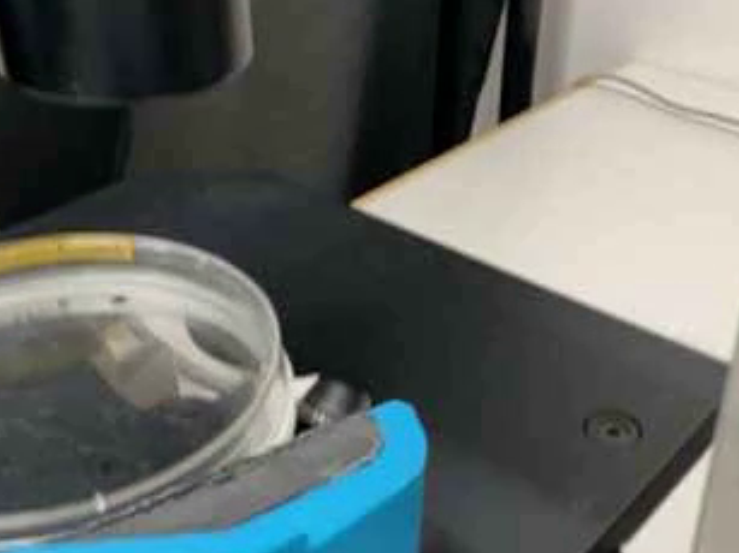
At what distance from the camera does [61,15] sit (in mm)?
178

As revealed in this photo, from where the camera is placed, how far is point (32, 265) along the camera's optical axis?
25.2cm

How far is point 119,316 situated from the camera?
0.812 feet

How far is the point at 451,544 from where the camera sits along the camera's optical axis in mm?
214

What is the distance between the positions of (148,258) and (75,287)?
0.69 inches

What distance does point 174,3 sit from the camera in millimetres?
182

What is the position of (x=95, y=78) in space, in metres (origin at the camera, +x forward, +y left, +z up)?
(0.183, 0.046, 0.033)

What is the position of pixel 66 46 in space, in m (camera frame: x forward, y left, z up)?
(0.181, 0.050, 0.038)

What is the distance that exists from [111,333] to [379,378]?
0.205 feet

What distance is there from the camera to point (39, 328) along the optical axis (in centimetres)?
24.3

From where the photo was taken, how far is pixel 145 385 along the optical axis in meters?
0.230

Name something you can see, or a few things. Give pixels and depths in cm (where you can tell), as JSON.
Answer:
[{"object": "black stage", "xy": [482, 352]}, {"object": "petri dish", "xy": [32, 397], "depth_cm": 22.6}]

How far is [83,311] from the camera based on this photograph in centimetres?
24.8
